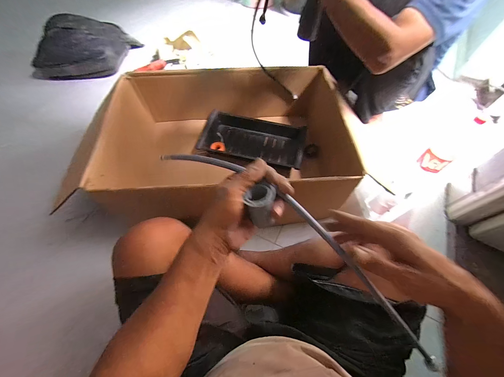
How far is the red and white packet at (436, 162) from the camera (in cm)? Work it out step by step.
Edges: (420, 155), (443, 168)
Actual size ~ 8.2 cm
Apparent size = sqrt((443 - 420)**2 + (168 - 155)**2) = 26 px
Focal length ~ 220 px
Distance from the camera = focal length * actual size / apparent size = 220 * 8.2 / 26 = 69.4 cm
